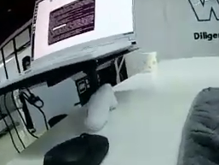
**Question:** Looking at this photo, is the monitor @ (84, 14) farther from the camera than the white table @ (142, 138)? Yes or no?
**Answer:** yes

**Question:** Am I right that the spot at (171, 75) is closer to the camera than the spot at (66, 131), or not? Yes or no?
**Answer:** no

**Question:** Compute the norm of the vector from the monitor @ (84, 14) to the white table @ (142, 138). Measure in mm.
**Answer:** 400 mm

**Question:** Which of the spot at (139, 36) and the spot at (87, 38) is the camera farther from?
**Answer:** the spot at (139, 36)

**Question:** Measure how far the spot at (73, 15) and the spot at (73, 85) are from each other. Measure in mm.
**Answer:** 1695 mm

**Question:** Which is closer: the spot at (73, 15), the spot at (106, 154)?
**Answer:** the spot at (106, 154)

